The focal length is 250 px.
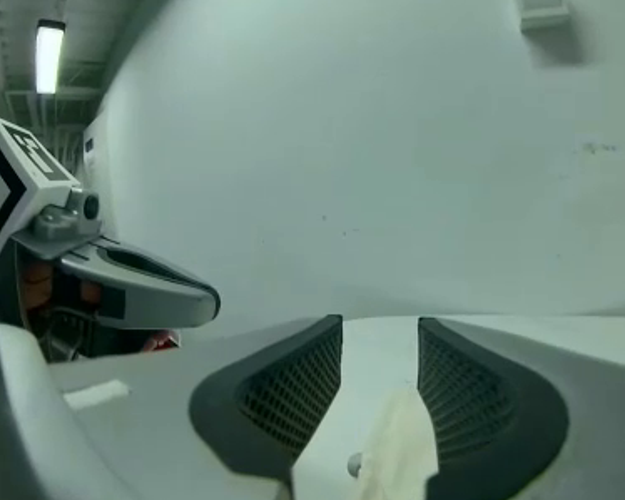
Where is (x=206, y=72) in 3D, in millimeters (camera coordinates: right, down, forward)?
(-431, -620, 798)

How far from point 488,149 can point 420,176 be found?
0.14 m

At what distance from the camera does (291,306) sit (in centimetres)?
79.9

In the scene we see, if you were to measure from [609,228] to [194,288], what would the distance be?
1.838ft

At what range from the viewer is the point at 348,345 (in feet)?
1.58

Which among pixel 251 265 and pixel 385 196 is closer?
pixel 385 196

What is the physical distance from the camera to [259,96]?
645mm

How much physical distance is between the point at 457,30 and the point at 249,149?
62.4cm

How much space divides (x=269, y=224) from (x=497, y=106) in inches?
25.38

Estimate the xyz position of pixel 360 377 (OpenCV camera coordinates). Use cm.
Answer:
(6.8, 20.8, 39.8)

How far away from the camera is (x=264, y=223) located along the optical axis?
2.515ft

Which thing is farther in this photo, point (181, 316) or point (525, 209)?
point (525, 209)

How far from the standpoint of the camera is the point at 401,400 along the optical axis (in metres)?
0.33

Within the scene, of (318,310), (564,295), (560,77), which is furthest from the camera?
(318,310)

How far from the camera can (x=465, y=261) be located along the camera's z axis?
0.43m

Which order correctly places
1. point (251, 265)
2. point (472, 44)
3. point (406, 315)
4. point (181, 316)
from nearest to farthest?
point (181, 316)
point (472, 44)
point (406, 315)
point (251, 265)

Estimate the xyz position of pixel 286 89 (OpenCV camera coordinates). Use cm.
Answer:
(-8.5, -40.3, 57.8)

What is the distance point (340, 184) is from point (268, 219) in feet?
0.91

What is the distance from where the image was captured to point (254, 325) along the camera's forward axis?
0.98m

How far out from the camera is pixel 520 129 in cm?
28.8

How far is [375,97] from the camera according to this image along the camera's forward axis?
439mm

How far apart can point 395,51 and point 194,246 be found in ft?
3.56

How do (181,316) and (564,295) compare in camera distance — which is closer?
(181,316)
